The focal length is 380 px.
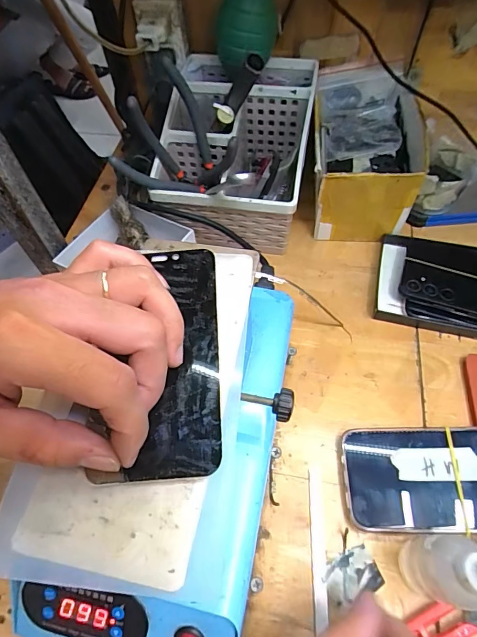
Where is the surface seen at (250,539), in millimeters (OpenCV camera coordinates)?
(7, 125, 216)

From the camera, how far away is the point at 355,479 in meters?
0.29

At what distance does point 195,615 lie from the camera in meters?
0.20

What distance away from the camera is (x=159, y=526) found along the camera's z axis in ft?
0.56

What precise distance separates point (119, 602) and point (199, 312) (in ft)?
0.55

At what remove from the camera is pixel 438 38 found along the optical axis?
1.261 ft

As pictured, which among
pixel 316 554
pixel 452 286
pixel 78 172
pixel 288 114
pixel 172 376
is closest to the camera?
pixel 172 376

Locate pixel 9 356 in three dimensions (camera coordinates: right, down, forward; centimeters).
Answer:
(-8.6, 1.4, 14.3)

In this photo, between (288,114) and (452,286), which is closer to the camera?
(452,286)

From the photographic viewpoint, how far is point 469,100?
0.43 meters

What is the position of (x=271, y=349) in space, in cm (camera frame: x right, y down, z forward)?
(2.4, 2.3, 28.3)

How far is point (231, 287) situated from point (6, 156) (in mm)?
227

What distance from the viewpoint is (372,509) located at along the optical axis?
28.0 centimetres

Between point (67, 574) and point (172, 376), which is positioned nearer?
point (67, 574)

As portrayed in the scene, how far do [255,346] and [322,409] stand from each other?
3.99 inches

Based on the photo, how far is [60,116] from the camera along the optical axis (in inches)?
49.80

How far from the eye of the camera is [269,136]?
44.7cm

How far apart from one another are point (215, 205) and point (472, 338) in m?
0.27

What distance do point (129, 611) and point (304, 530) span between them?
0.13 m

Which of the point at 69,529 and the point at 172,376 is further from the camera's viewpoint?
the point at 172,376

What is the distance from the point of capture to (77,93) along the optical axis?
5.919 feet

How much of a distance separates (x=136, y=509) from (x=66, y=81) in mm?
2202

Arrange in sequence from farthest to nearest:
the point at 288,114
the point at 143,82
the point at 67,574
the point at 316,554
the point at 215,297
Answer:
1. the point at 143,82
2. the point at 288,114
3. the point at 316,554
4. the point at 215,297
5. the point at 67,574
